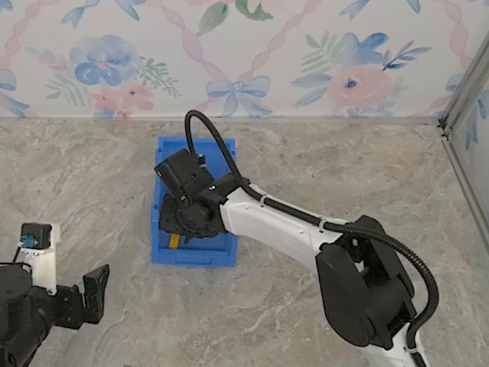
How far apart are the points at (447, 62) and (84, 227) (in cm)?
83.8
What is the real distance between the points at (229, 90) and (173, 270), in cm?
44.9
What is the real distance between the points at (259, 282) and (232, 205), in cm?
30.5
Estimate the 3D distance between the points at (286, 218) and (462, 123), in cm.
79.2
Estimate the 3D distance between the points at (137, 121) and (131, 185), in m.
0.184
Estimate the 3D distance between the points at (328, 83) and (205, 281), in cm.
53.7
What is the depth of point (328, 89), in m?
1.201
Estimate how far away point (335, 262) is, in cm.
58.2
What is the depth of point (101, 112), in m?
1.243
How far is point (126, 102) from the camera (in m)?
1.224
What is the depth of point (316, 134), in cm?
120.7
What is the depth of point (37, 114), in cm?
125.6
